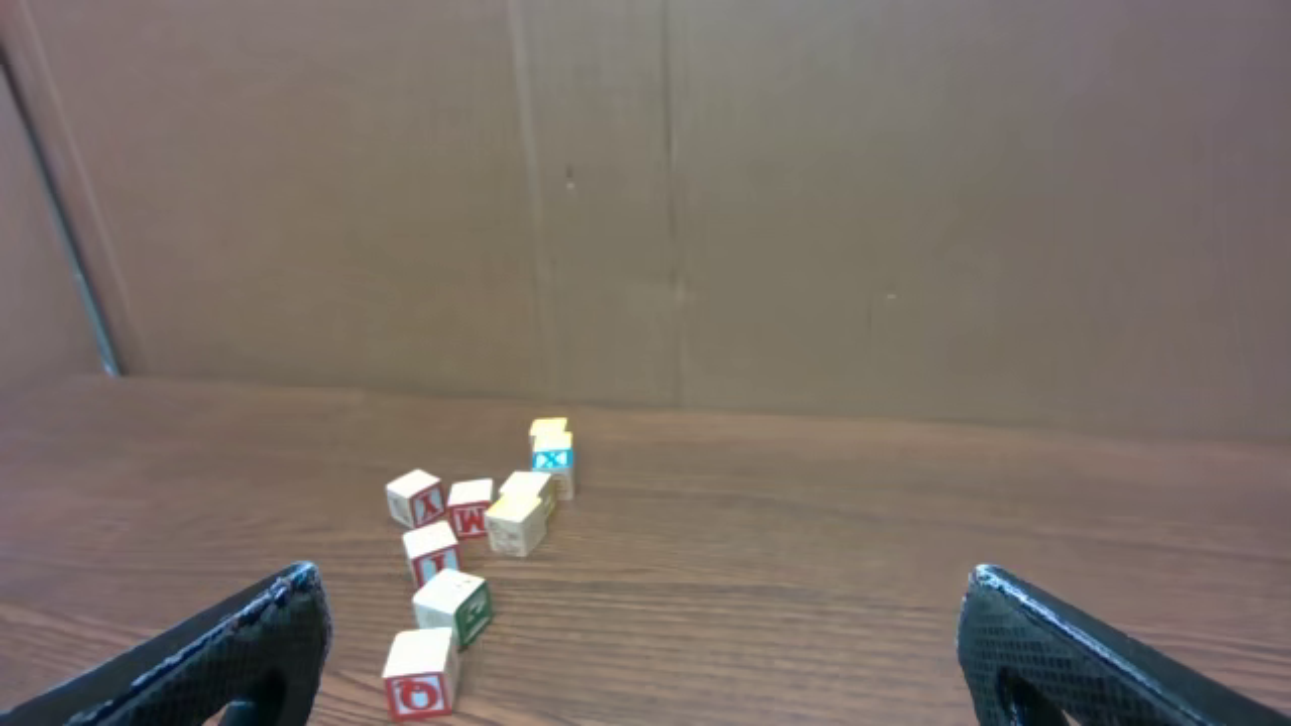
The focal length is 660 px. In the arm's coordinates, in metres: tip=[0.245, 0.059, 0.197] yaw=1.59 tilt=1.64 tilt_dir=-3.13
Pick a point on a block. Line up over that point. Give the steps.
Block: at (424, 664)
Where the gripper would land: below the picture
Error right in the picture ≈ -0.121 m
Error up in the picture ≈ 0.172 m
Picture right, in the arm's axes = (cos(yaw), sin(yaw)) = (cos(1.59), sin(1.59)) = (-0.019, 1.000)
Picture up, in the arm's axes = (-sin(yaw), cos(yaw)) = (-1.000, -0.019)
Move = error right * picture right + error up * picture up = -0.121 * (-0.019, 1.000) + 0.172 * (-1.000, -0.019) = (-0.170, -0.124) m
New position = tip + move = (0.245, 0.059) + (-0.170, -0.124) = (0.075, -0.065) m
Distance to move = sqrt((-0.170)^2 + (-0.124)^2) = 0.210 m
Already lined up (within 0.02 m)? 0.210 >= 0.02, so no
